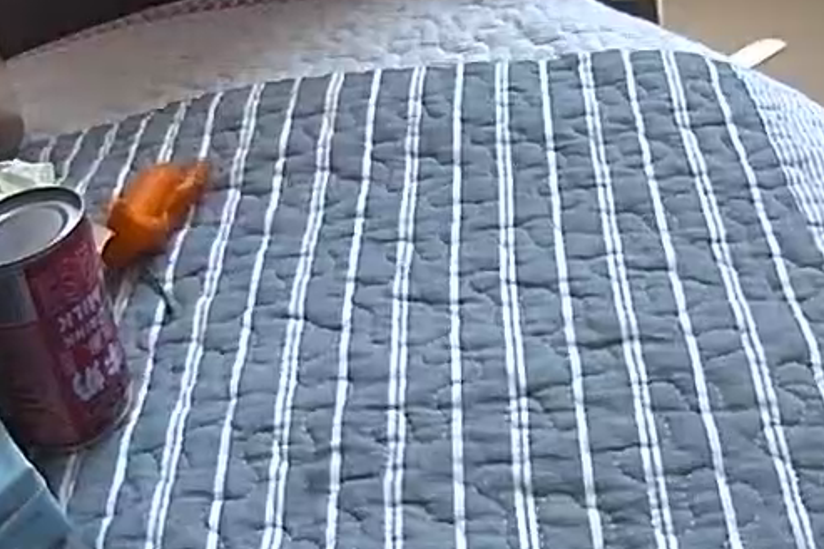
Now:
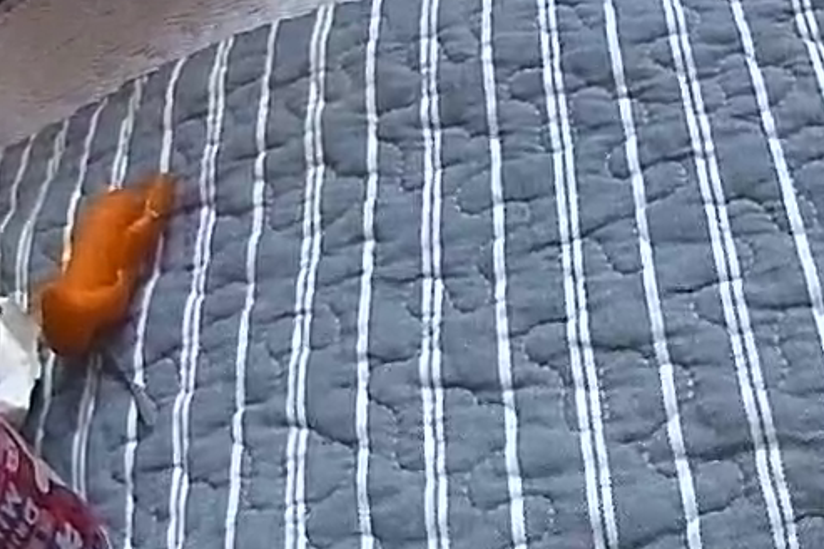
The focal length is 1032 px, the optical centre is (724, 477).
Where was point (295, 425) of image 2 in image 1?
[294, 317]
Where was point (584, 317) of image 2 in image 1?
[512, 268]
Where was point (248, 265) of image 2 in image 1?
[265, 224]
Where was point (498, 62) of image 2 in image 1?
[464, 120]
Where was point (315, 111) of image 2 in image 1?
[325, 135]
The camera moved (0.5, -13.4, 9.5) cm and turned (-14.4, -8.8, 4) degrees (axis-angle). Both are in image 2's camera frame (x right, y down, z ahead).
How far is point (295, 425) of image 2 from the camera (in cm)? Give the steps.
Same point in image 1: (294, 317)
Lens distortion: too large to triangulate
Estimated depth ≈ 28.0 cm
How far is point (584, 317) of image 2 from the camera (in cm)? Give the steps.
Same point in image 1: (512, 268)
Lens distortion: small
With the camera's turn undone = (512, 268) rotated by (14.4, 8.8, -4) degrees = (639, -4)
Disparity in y = -4 − 317 = -321 px
Pixels from centre = -4 − 477 = -481 px
Depth = (focal length × move down − pixels from centre × move ahead) / disparity = (1032 × (-13.4) − (-481) × 9.5) / (-321) = (-13828.8 − (-4569.5)) / (-321) = -9259.3 / (-321) = 28.8 cm
